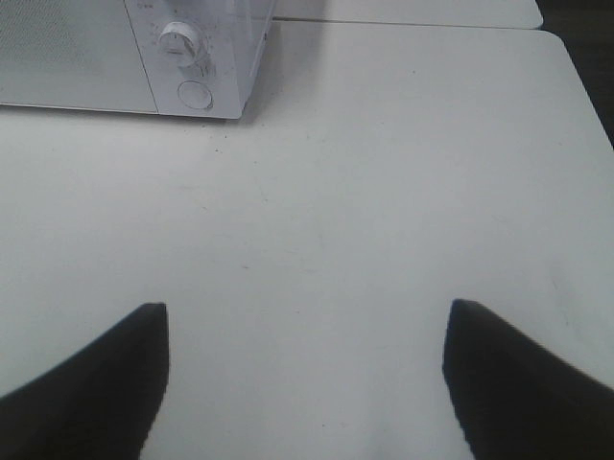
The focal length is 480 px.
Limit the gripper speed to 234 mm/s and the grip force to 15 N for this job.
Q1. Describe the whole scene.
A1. A large, plain, pale surface fills most of the view. At the upper left is part of a grey, box-like object with a round knob and a flat circle on its front panel. Two dark, blurry shapes, likely the gripper's fingers, reach in from the bottom edge.

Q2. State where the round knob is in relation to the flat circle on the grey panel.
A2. The round knob is just above the flat circle on the grey panel.

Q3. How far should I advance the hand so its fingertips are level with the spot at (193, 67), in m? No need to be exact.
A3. approx. 0.40 m

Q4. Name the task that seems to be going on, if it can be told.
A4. Unclear; possibly approaching an appliance

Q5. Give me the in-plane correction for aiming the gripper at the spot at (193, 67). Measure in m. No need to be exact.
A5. left by 0.10 m, up by 0.04 m

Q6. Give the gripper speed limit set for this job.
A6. 234 mm/s

